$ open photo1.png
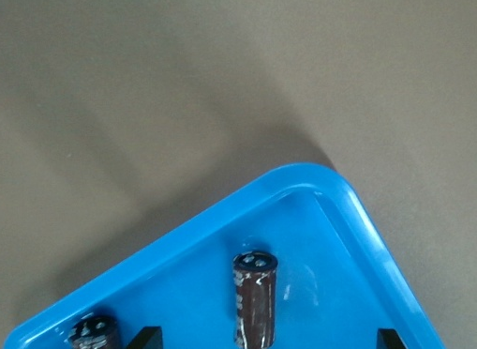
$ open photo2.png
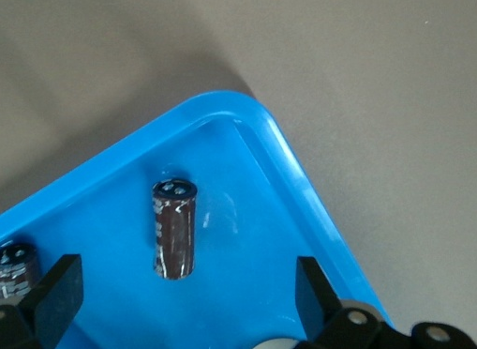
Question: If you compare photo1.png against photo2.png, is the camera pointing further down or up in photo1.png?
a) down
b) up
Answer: b

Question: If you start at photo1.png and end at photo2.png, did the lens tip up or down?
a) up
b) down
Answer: b

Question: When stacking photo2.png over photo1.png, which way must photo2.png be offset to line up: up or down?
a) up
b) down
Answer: b

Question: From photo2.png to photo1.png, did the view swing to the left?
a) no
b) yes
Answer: b

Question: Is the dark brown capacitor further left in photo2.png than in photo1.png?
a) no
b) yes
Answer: b

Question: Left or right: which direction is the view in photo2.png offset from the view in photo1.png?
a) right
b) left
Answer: a

